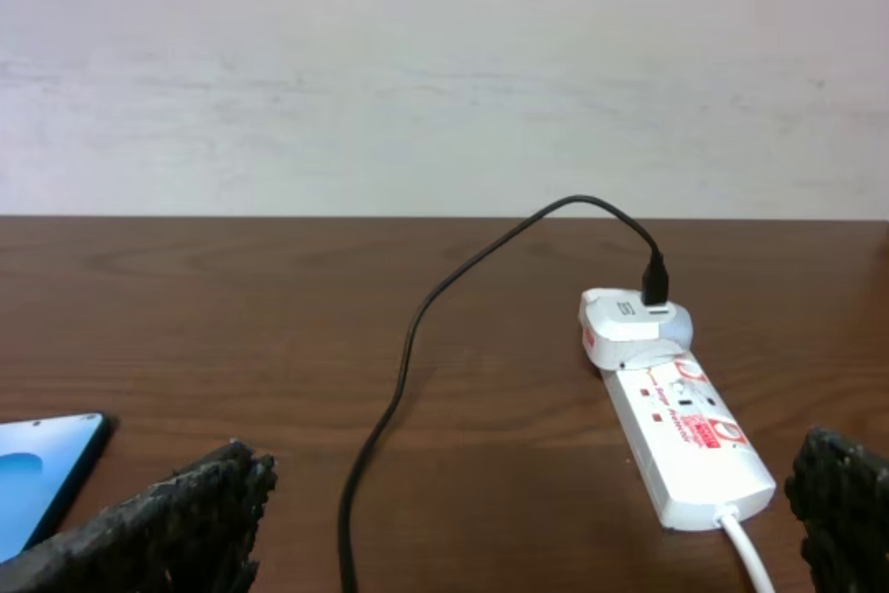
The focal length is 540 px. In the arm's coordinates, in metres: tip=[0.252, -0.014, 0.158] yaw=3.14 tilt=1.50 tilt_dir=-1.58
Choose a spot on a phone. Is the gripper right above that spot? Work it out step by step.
Phone: pixel (46, 450)
Going straight down, the gripper lands: below the image
Gap right in the image ≈ -0.256 m
Gap up in the image ≈ 0.150 m
Image right, in the arm's axes = (cos(yaw), sin(yaw)) = (cos(3.14), sin(3.14)) = (-1.000, 0.002)
Image up, in the arm's axes = (-sin(yaw), cos(yaw)) = (-0.002, -1.000)
Move = gap right · image right + gap up · image up = -0.256 · (-1.000, 0.002) + 0.150 · (-0.002, -1.000) = (0.256, -0.151) m
Target = tip + move = (0.252, -0.014) + (0.256, -0.151) = (0.508, -0.165) m
Length of the move = √(0.256² + (-0.151)²) = 0.297 m
Lined up (within 0.02 m)? 0.297 ≥ 0.02, so no
